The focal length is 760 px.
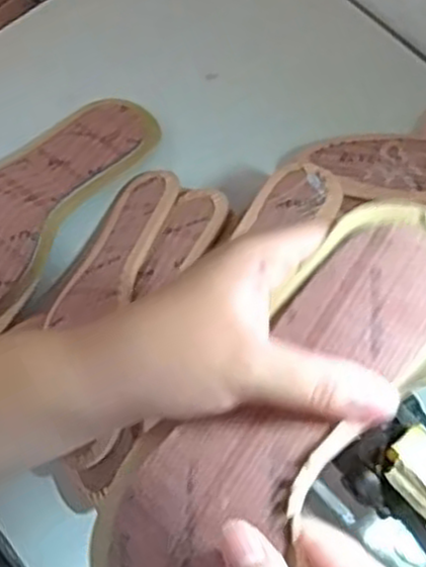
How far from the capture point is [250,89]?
67.1 cm

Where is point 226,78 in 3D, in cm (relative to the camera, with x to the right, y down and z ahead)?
(1.1, -18.0, 67.3)

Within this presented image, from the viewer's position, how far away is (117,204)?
60.9 centimetres

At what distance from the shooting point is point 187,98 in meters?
0.668

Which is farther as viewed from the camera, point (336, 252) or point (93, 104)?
point (93, 104)

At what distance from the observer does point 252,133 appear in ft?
2.169

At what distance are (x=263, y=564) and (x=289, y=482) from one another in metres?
0.034

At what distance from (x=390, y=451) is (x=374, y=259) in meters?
0.107

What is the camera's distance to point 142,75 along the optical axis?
2.217ft

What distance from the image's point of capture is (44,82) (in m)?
0.685

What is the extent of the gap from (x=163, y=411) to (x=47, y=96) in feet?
1.477

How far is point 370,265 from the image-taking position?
31.2 centimetres

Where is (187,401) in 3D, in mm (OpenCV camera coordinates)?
(-10, 47, 300)

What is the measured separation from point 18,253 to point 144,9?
26.9 centimetres

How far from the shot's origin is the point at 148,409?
12.22 inches

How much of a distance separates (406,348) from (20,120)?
473mm

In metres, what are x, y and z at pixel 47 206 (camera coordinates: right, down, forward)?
(-0.129, -0.060, 0.593)

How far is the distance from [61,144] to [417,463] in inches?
15.76

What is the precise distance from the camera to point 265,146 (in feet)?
2.157
